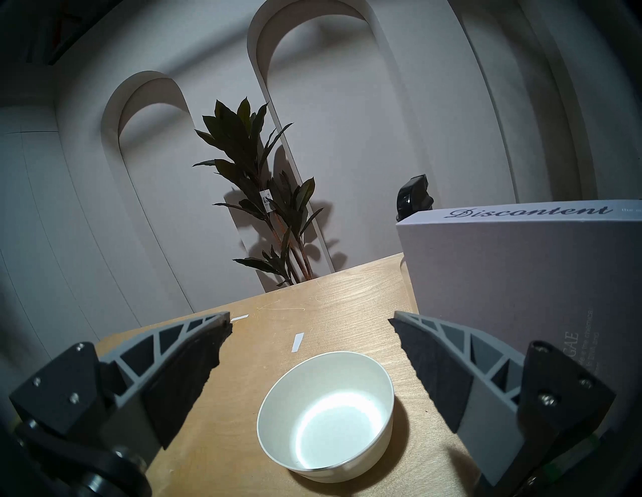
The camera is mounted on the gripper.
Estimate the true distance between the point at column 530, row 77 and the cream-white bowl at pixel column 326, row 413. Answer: 234.1 centimetres
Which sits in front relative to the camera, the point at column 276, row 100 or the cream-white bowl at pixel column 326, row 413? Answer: the cream-white bowl at pixel column 326, row 413
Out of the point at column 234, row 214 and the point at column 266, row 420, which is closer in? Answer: the point at column 266, row 420
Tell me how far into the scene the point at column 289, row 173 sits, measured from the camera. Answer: 149.1 centimetres
